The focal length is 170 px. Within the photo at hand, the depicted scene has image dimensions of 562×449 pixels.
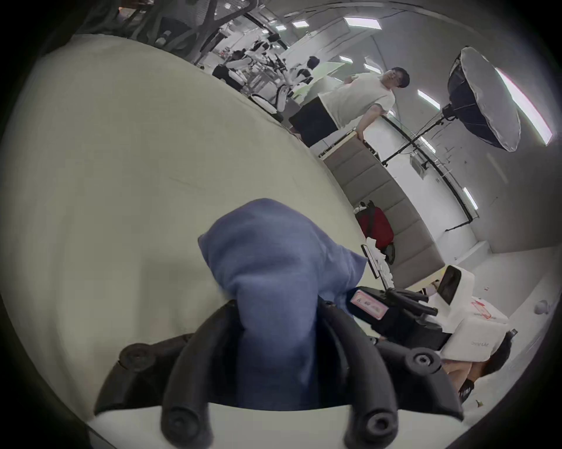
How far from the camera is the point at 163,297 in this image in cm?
9.6

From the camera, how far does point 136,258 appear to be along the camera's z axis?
0.09 metres

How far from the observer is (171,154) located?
17.1 cm

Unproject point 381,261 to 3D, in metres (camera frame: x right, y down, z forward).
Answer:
(0.529, 0.193, 0.766)

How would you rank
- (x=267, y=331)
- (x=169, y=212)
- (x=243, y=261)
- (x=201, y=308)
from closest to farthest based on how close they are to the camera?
1. (x=267, y=331)
2. (x=243, y=261)
3. (x=201, y=308)
4. (x=169, y=212)

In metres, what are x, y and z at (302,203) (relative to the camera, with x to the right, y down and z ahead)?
(0.052, -0.054, 0.408)

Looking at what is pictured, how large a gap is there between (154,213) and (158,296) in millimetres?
74

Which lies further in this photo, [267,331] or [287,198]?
[287,198]

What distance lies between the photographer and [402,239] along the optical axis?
2.672 feet

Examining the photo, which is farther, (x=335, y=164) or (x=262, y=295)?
(x=335, y=164)

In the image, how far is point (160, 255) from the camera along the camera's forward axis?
4.37 inches

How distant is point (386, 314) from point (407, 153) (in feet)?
25.11

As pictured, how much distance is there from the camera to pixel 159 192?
137mm

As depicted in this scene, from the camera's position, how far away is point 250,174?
292mm

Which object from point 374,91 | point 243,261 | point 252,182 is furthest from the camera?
point 374,91

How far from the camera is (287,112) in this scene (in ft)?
9.74

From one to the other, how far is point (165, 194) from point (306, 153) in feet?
2.87

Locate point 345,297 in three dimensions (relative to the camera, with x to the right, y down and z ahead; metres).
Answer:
(0.076, 0.086, 0.177)

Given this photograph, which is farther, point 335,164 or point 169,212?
point 335,164

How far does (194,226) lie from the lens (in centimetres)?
15.2

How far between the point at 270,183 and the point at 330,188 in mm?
545

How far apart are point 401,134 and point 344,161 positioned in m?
6.68

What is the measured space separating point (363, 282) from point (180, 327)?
0.50 m
